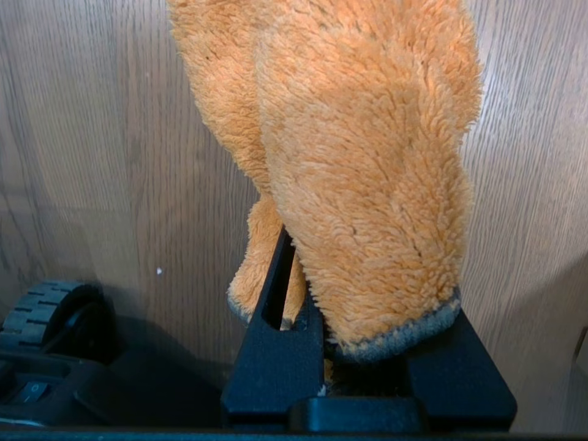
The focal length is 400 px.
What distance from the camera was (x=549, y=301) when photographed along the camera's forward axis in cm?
50.9

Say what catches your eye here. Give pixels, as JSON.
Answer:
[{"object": "fluffy mustard-tan cloth", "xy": [361, 153]}]

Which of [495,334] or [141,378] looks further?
[495,334]

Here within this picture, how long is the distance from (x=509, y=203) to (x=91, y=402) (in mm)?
492

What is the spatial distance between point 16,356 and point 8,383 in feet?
0.10

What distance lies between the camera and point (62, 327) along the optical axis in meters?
0.47

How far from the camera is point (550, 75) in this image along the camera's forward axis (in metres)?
0.42

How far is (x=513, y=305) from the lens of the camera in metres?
0.52

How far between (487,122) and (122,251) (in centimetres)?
49.0

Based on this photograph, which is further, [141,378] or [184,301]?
[184,301]

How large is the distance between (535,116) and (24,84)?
23.75 inches

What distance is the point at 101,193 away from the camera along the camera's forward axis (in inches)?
20.48

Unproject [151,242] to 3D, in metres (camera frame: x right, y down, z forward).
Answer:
(-0.189, 0.029, 0.535)

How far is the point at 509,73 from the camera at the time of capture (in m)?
0.42

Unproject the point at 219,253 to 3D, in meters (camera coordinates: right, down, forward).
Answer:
(-0.098, 0.043, 0.529)

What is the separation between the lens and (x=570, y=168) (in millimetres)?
452

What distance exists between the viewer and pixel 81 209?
530mm

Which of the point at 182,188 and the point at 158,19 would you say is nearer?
the point at 158,19
